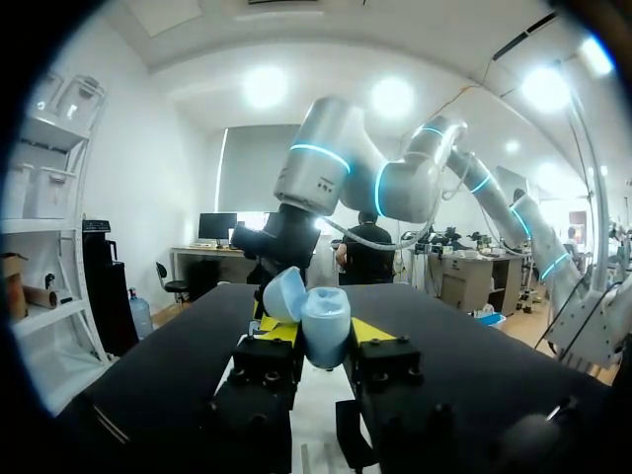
Please tell me the depth of the spot at pixel (173, 290) as seen from the camera. (in meters) Round it. -> 1.5 m.
does the spot at pixel (275, 156) sit further than 5 m away from the lens
True or false? -> False.
Depth of the spot at pixel (211, 310) from the viewer (meters)? Round it. -> 0.4 m.
Please give distance of the spot at pixel (211, 310) from the spot at pixel (191, 196). (in meters) Round it. -> 2.5 m.
Could you estimate how far the spot at pixel (201, 111) is from the camera (meters)? Round it. -> 1.9 m.
Tell me the distance between the spot at pixel (450, 332) and the spot at pixel (201, 111). (in meters) Round it. -> 3.1 m.
